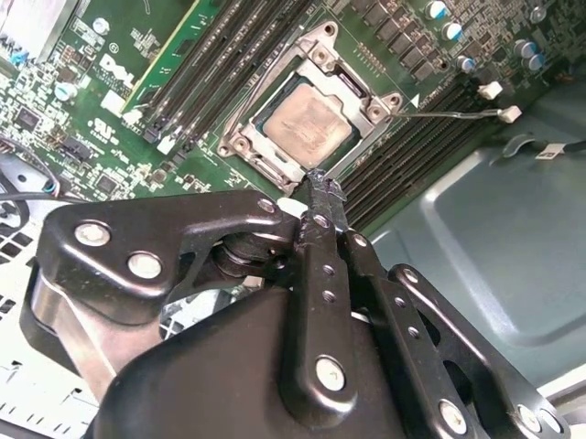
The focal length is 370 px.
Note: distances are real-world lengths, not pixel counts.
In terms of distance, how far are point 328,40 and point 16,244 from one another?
259 millimetres

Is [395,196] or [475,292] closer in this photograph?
[475,292]

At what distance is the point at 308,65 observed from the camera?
20.0 cm

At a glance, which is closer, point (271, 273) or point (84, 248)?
point (84, 248)

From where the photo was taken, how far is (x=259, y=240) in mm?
109

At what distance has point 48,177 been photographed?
0.241m

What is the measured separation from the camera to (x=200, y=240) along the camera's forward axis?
9.1 cm

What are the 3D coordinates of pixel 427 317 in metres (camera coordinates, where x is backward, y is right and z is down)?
(-0.105, 0.039, 0.029)

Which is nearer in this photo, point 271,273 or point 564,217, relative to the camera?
point 271,273

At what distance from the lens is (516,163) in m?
0.206

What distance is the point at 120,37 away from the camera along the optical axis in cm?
19.8

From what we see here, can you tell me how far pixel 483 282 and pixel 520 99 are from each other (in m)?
0.119

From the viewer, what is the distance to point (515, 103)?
21.8 cm

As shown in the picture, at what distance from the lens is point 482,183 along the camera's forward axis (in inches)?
8.62

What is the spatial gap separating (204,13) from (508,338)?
0.201 m

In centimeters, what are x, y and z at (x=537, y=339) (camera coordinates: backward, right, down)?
(-14.0, 9.6, 4.8)

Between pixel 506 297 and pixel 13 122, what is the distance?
0.958ft

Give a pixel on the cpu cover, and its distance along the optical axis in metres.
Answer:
[366,110], 0.216 metres
